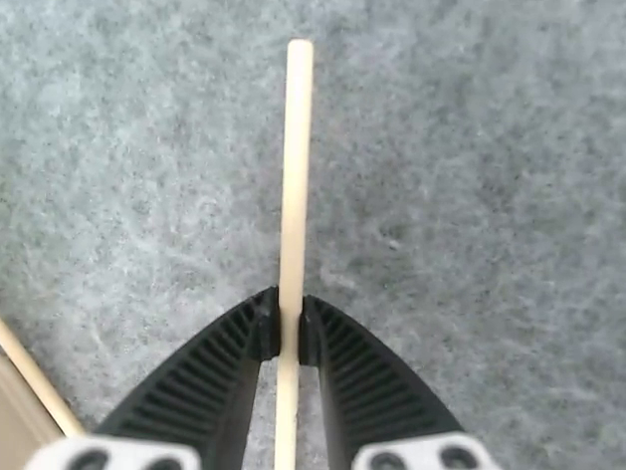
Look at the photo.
Comparing point 164,214 and point 565,397, the more distant object is point 164,214.
Comparing point 46,67 and point 472,87, the more distant object is point 46,67.
The depth of point 389,339 is thirteen centimetres.
The depth of point 208,237 is fifteen centimetres.
The camera sees point 202,200 at a depth of fifteen centimetres.
